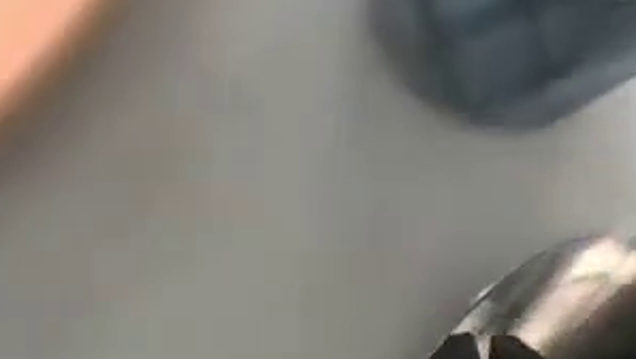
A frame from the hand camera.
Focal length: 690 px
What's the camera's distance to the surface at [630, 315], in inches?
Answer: Roughly 5.5 inches.
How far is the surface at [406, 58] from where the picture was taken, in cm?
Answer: Roughly 17.0 centimeters from the viewpoint.
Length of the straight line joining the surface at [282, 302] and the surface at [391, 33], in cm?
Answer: Looks like 6.8 centimeters.
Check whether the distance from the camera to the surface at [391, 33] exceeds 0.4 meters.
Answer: No
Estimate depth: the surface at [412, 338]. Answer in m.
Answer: It's 0.157 meters away.
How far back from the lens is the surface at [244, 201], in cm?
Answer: Approximately 16.4 centimeters.
